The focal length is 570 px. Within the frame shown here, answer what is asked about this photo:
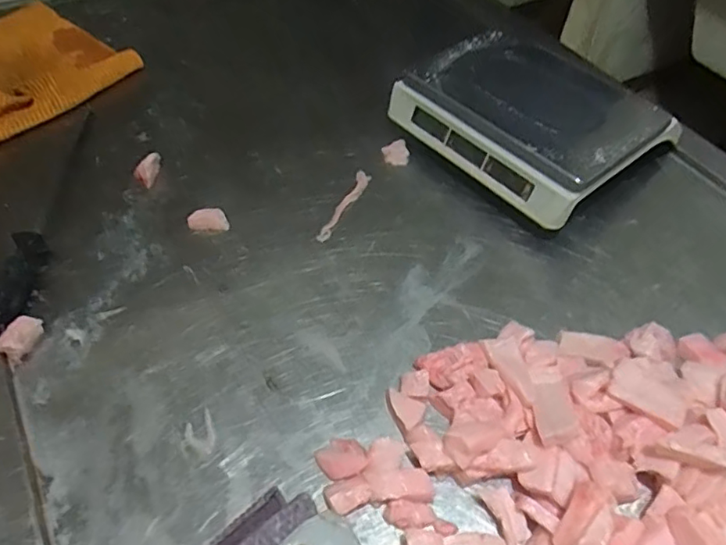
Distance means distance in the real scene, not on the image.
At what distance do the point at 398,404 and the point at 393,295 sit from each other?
154 mm

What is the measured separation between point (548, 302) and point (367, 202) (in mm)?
281

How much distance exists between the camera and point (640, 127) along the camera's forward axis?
76.4 cm

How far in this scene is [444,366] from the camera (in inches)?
24.60

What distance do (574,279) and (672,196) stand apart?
24.3cm

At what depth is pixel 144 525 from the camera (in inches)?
21.14

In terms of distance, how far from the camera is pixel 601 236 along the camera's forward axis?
0.781 m

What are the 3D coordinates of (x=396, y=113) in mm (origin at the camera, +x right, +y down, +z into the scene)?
(51, -242, 862)

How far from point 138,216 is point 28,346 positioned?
0.224 m

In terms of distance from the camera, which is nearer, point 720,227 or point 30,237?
point 30,237

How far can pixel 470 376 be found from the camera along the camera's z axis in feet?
2.007

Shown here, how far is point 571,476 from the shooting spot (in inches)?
21.72

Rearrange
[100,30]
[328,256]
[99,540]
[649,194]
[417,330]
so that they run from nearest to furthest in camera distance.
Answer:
[99,540], [417,330], [328,256], [649,194], [100,30]

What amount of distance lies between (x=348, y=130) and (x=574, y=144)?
0.336 metres

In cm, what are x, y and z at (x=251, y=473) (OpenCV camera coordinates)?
(-11.3, 20.4, 57.3)

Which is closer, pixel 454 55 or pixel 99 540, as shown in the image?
pixel 99 540

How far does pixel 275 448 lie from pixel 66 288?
352 millimetres

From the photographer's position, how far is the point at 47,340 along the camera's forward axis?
0.648 m

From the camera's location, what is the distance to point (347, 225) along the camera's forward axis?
775 mm

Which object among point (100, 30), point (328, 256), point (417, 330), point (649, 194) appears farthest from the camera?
point (100, 30)

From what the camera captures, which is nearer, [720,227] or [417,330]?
[417,330]

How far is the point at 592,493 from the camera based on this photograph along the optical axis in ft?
1.674

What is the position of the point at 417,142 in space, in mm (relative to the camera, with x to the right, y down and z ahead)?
(83, -198, 861)
